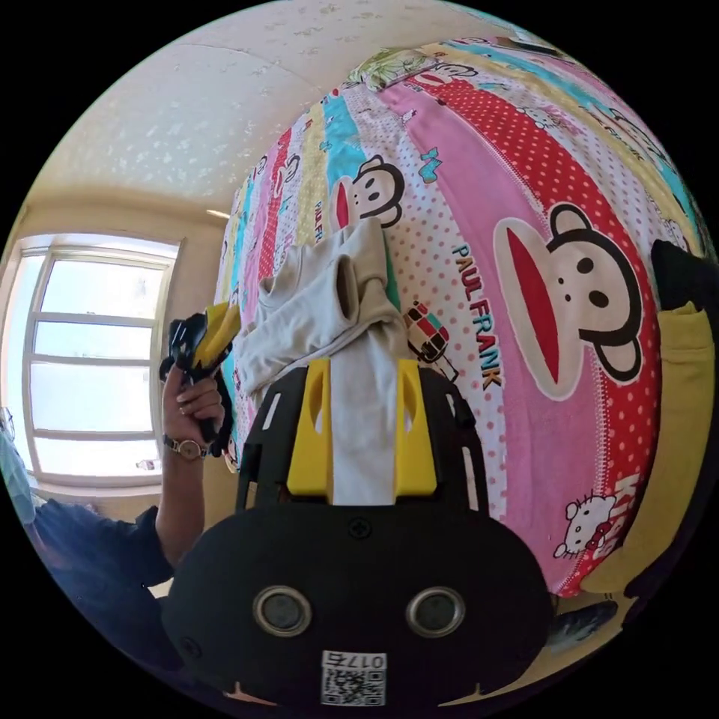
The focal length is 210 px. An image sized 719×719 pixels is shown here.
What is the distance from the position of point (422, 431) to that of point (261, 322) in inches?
15.61

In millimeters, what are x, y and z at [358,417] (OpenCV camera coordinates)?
(3, 58, 229)

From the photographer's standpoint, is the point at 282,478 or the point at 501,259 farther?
the point at 501,259

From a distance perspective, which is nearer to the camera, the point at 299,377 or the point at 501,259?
the point at 299,377

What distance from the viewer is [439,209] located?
181 mm

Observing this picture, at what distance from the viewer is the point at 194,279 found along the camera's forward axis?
36.27 inches

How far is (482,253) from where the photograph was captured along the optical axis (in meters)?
0.155

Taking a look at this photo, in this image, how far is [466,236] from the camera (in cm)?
16.4

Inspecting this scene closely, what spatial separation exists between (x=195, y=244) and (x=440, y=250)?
4.670 feet

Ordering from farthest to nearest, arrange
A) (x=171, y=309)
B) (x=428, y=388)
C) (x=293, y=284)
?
1. (x=171, y=309)
2. (x=293, y=284)
3. (x=428, y=388)

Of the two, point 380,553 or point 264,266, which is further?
point 264,266

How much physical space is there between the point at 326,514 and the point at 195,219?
64.08 inches

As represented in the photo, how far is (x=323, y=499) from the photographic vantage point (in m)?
0.058

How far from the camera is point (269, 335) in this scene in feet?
1.111

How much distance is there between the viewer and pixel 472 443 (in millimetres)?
69

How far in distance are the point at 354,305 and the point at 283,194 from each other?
0.476 meters

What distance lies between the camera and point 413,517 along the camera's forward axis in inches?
1.80

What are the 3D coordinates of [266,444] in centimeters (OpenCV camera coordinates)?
(-3.3, 2.9, 7.1)

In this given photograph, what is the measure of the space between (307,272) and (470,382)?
27.0 centimetres

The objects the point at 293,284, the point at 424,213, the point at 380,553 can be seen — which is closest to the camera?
the point at 380,553

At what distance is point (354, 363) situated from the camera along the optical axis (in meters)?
0.235

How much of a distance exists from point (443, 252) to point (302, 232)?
0.888 ft

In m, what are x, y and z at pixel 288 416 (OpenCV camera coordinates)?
(-0.027, 0.021, 0.081)
